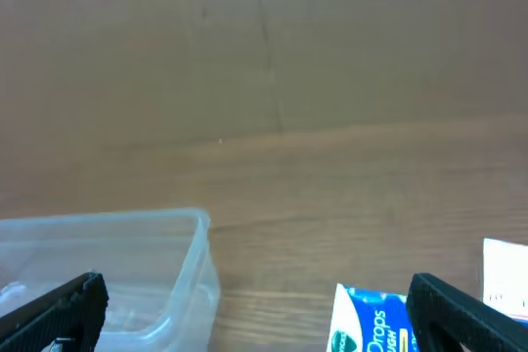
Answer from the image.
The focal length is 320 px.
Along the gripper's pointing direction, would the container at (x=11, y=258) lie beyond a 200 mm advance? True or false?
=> True.
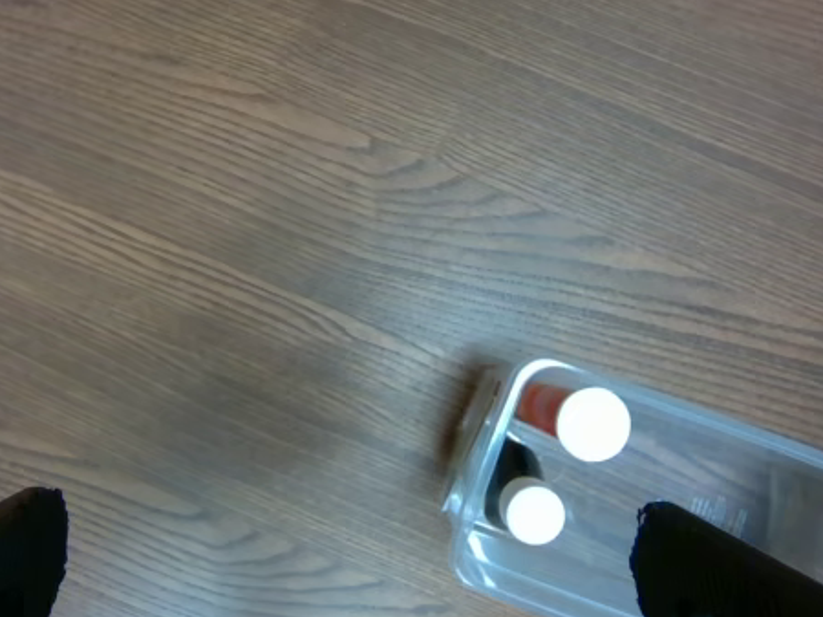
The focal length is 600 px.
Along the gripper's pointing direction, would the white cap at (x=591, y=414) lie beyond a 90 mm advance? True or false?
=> True.
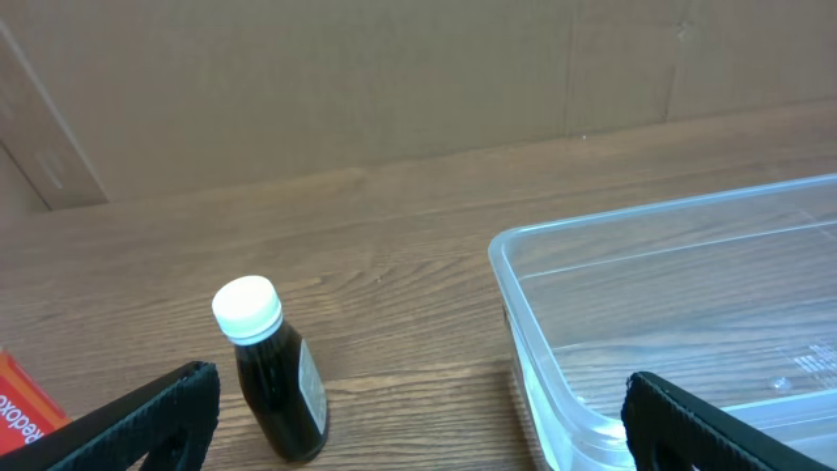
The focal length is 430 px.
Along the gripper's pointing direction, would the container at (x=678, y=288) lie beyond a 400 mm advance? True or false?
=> False.
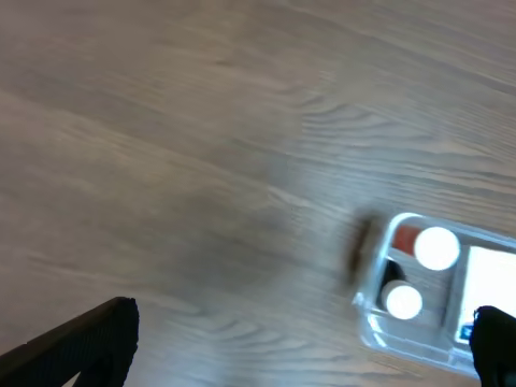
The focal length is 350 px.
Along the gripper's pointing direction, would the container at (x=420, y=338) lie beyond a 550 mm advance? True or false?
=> False.
